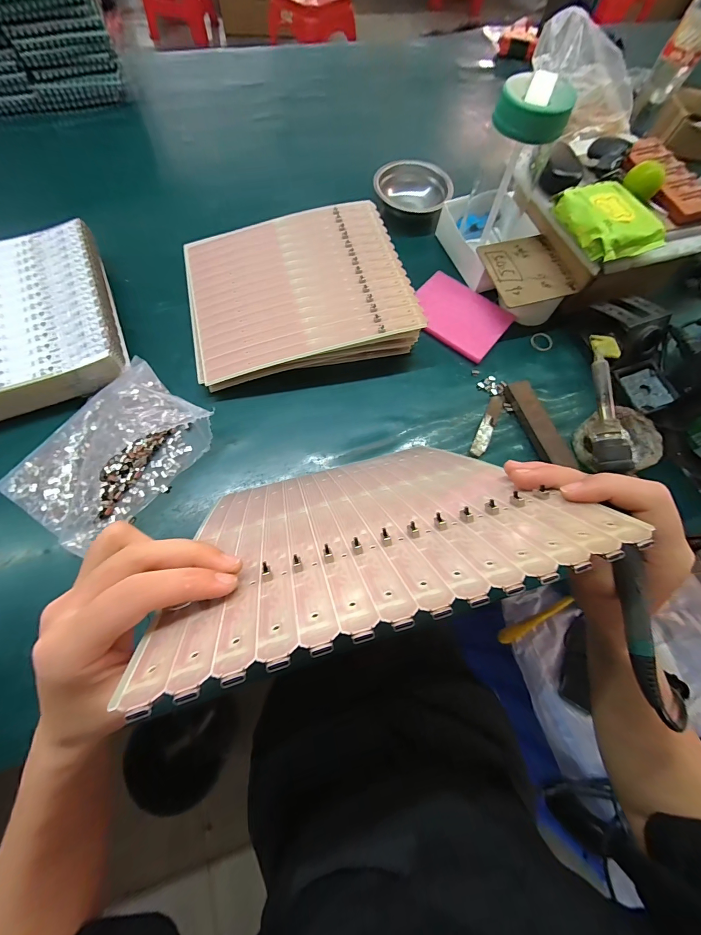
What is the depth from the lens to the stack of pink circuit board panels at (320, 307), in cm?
48.3
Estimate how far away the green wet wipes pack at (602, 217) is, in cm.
44.7
